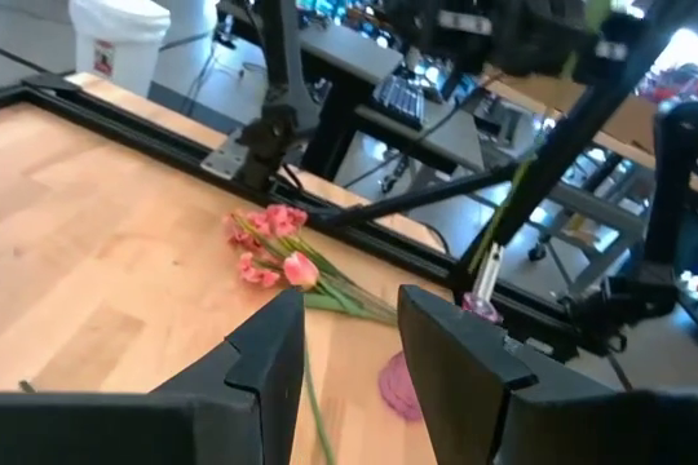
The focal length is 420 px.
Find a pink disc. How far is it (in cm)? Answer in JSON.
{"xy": [400, 385], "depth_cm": 46.3}
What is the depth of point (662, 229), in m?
0.598
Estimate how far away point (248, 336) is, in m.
0.075
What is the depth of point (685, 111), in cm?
54.5
